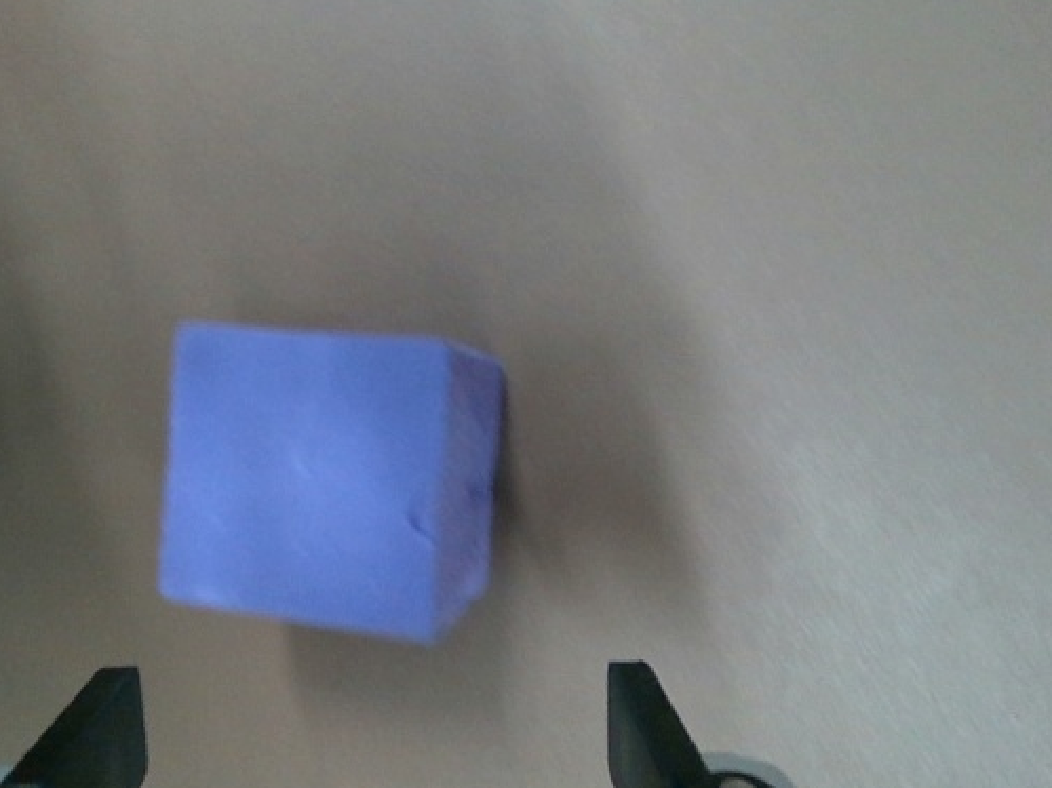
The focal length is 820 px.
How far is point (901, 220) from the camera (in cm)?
18.6
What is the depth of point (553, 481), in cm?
20.5
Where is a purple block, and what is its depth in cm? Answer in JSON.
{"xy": [329, 454], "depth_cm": 15.8}
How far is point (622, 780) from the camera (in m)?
0.140
